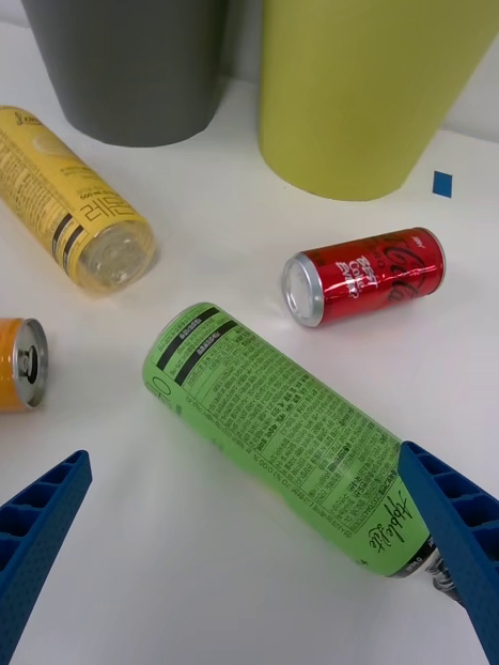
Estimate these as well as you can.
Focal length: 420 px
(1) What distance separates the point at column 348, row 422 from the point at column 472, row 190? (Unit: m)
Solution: 0.334 meters
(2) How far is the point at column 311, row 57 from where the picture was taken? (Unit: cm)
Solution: Its depth is about 29.2 centimeters.
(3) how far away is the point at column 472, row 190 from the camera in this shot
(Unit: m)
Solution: Approximately 0.418 meters.
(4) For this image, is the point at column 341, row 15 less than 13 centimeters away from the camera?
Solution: no
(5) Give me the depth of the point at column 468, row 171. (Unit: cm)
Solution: It's 43.4 centimeters away.
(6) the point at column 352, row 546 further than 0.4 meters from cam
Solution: no
